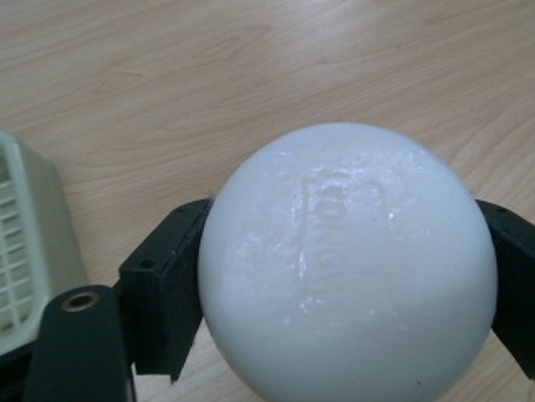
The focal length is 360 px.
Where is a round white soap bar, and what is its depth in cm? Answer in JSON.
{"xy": [348, 270], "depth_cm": 6.7}
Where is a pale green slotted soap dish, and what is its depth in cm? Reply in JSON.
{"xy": [12, 263], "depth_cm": 18.0}
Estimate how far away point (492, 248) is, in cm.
7.7
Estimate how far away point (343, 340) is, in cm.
6.4
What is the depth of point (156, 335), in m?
0.07
